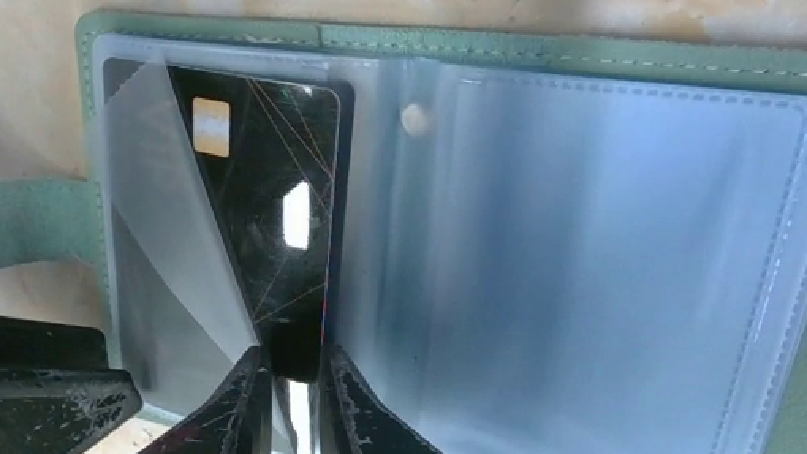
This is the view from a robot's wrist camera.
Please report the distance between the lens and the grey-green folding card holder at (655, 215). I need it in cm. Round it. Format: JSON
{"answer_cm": 12}
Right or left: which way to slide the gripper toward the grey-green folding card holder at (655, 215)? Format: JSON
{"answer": "right"}
